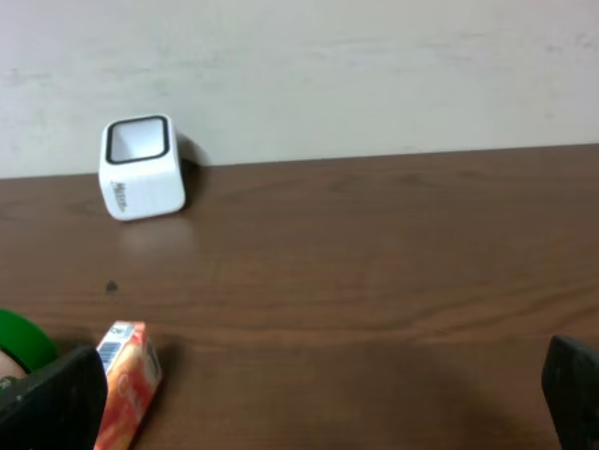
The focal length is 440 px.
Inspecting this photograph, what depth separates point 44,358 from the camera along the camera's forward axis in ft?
0.932

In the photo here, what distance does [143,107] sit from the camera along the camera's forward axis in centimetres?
57.5

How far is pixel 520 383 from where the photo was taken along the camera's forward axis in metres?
0.266

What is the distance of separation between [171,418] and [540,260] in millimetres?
317

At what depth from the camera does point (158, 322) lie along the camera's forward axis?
354mm

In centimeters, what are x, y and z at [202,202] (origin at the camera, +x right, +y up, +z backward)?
(-11.5, 2.6, -52.2)

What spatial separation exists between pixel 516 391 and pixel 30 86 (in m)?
0.639

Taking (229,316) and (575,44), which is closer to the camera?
(229,316)

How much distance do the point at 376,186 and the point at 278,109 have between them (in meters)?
0.166

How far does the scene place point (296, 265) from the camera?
39.6 centimetres

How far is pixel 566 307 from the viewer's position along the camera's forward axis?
0.317m

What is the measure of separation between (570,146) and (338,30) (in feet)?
1.113

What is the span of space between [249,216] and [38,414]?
414mm

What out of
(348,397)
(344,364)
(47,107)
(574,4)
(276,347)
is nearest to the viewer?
(348,397)

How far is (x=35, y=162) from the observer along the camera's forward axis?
0.631 metres

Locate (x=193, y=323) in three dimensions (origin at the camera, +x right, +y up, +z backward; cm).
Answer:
(-8.4, -7.8, -34.7)

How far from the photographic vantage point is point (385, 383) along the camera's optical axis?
0.278 metres

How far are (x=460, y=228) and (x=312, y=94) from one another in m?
0.256

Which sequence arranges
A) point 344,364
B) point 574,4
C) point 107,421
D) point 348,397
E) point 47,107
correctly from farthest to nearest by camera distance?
point 47,107
point 574,4
point 344,364
point 348,397
point 107,421

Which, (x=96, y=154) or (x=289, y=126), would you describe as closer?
(x=289, y=126)

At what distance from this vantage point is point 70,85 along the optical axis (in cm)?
56.6

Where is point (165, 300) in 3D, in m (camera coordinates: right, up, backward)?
(-0.114, -0.065, -0.376)
